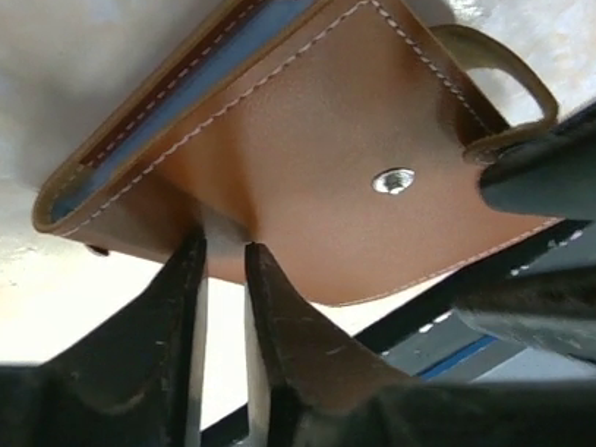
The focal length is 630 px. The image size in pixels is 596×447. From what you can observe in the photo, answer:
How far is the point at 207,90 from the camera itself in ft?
0.376

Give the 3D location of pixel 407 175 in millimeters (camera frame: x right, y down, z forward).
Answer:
(23, -11, 139)

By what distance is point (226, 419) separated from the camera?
0.980 feet

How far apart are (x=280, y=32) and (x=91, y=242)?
60 mm

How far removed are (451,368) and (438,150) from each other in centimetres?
24.4

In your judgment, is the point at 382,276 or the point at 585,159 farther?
the point at 382,276

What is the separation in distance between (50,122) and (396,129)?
0.218 feet

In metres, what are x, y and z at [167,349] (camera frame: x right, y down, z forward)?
(-0.017, 0.017, 0.084)

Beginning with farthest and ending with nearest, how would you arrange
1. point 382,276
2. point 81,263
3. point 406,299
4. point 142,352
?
point 406,299 → point 382,276 → point 81,263 → point 142,352

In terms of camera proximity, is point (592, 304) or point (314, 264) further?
point (314, 264)

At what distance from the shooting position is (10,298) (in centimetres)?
15.1

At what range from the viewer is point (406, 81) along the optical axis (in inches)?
4.49

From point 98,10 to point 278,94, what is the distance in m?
0.034

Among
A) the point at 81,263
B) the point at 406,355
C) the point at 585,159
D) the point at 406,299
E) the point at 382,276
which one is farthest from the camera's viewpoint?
the point at 406,355

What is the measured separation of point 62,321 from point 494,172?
117mm

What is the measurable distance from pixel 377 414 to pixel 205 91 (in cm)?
8.0

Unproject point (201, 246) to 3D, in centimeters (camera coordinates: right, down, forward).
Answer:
(-2.2, 0.5, 13.9)

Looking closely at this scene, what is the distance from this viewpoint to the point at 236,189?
131 mm

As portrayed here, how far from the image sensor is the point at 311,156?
0.128m

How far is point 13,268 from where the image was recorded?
0.468ft

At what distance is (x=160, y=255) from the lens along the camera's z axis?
143mm

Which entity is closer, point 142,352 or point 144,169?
point 142,352

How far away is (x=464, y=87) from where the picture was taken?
4.69 inches
